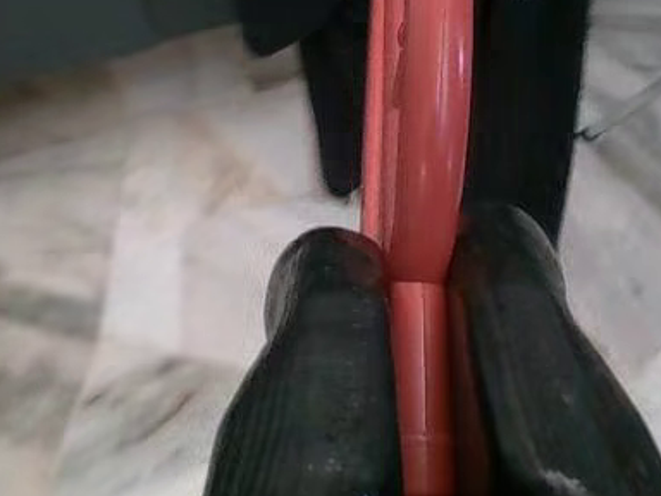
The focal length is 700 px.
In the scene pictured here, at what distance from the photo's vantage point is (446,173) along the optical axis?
0.084 meters

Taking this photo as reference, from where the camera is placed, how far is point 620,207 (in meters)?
1.048

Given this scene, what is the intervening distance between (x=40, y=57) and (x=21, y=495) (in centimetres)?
55.8

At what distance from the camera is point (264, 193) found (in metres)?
1.102

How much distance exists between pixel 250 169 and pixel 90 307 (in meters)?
0.331

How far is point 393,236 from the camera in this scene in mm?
86

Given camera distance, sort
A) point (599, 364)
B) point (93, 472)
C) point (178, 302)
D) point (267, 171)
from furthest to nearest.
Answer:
point (267, 171) > point (178, 302) > point (93, 472) > point (599, 364)

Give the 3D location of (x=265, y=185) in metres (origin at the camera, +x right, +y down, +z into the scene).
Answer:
(-0.100, -0.100, 1.116)

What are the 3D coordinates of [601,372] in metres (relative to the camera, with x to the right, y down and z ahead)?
(0.025, 0.011, 0.064)

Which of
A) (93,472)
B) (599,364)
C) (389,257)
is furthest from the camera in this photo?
(93,472)

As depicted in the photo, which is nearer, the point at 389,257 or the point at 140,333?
the point at 389,257

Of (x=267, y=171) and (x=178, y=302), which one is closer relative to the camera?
(x=178, y=302)

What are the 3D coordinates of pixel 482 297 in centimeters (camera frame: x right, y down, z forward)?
(1.6, 0.5, 7.3)

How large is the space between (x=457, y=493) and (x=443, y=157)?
0.038m

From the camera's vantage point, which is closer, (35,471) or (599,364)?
(599,364)

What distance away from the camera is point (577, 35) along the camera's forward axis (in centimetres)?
50.3

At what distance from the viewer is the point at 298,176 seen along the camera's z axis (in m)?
1.125

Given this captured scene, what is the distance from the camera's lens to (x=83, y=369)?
0.921 metres

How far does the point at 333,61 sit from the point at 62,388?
543mm

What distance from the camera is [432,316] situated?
3.20 inches

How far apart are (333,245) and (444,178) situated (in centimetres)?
1.6

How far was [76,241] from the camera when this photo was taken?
1055mm

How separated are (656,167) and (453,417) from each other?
3.782 feet
